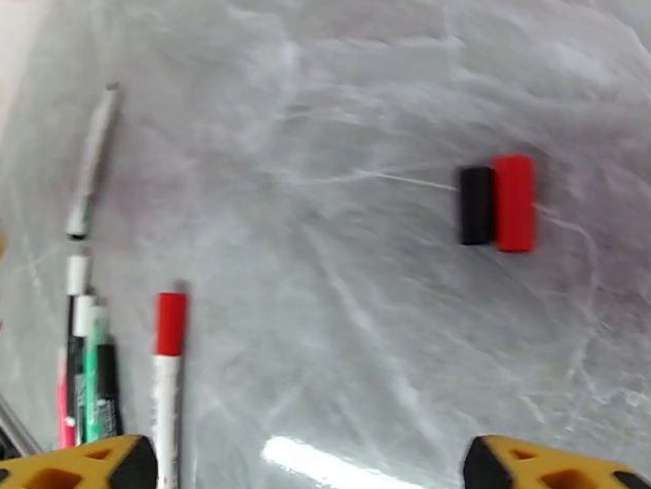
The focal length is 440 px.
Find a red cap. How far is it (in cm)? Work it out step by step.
Pixel: (171, 303)
Edge pixels: (170, 355), (172, 292)
Size in pixels = √((172 - 170)² + (355 - 292)²) = 63 px
Actual size ≈ 3.8 cm
Depth = focal length × actual size / size in pixels = 440 × 3.8 / 63 = 26.5 cm
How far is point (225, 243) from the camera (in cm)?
25.0
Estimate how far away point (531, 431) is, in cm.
15.2
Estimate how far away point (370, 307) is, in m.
0.199
